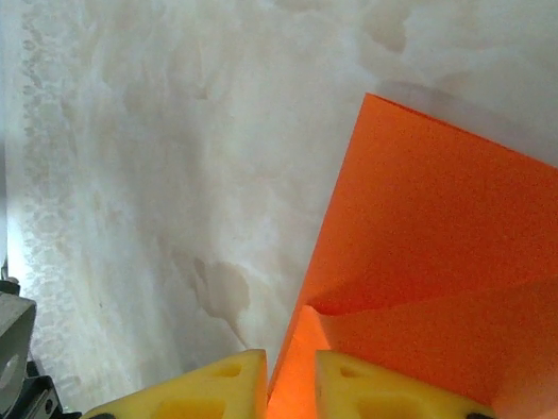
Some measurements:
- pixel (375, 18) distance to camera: 10.0 centimetres.
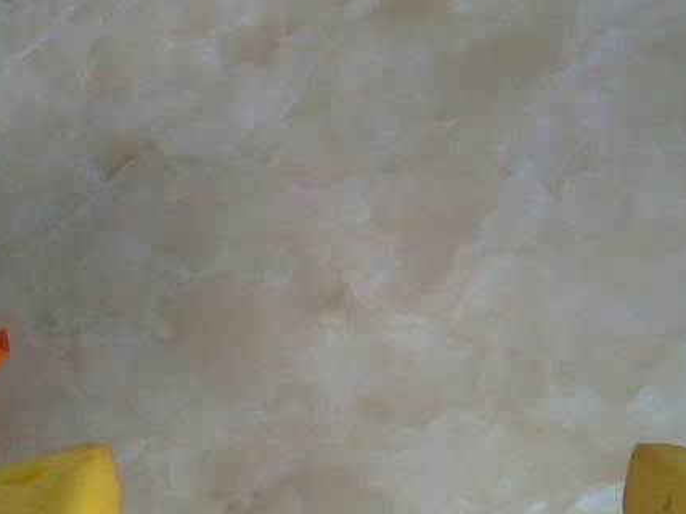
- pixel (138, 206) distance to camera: 30.6 centimetres.
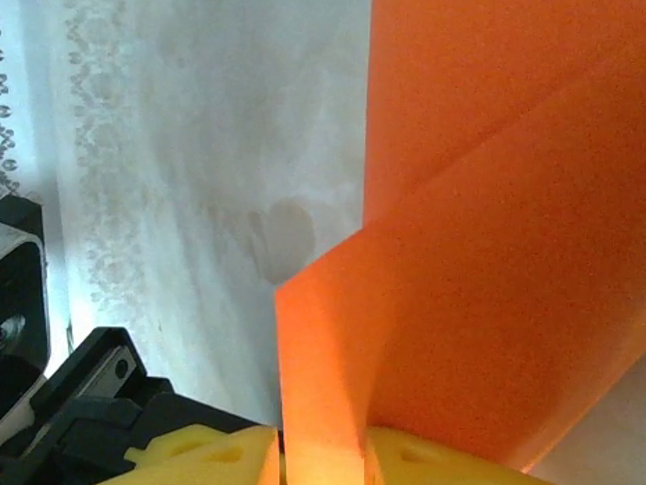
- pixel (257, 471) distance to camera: 7.3 centimetres.
